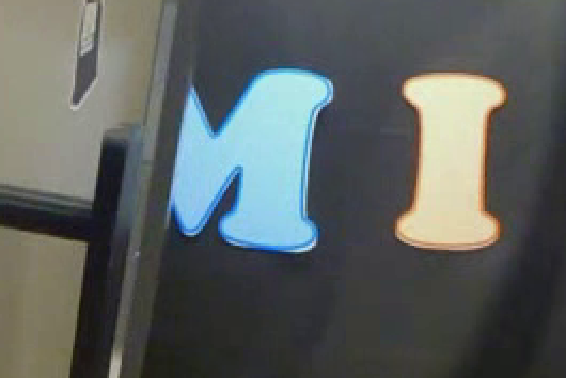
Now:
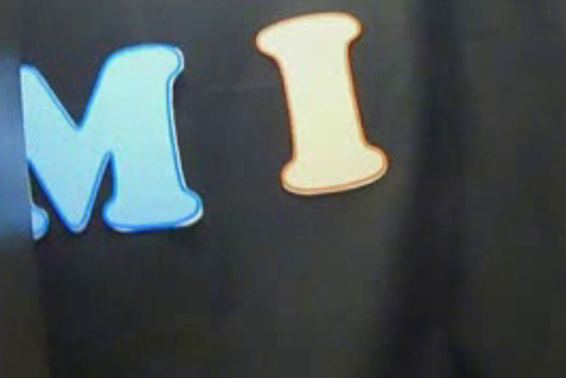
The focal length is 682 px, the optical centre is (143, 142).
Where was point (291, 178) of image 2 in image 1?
[405, 228]
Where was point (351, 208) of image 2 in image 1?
[453, 268]
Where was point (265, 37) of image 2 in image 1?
[413, 86]
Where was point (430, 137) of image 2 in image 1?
[542, 217]
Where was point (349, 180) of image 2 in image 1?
[458, 241]
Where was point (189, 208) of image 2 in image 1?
[303, 236]
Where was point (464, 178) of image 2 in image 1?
[563, 262]
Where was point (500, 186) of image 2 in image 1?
out of view
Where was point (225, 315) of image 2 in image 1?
[307, 347]
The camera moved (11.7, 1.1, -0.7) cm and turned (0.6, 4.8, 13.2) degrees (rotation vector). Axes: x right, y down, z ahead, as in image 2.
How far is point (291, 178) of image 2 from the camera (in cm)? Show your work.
Same point in image 1: (405, 228)
Lens distortion: too large to triangulate
Depth by eye ≈ 100.6 cm
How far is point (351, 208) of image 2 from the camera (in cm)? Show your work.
Same point in image 1: (453, 268)
Lens distortion: too large to triangulate
Depth by eye ≈ 100.4 cm
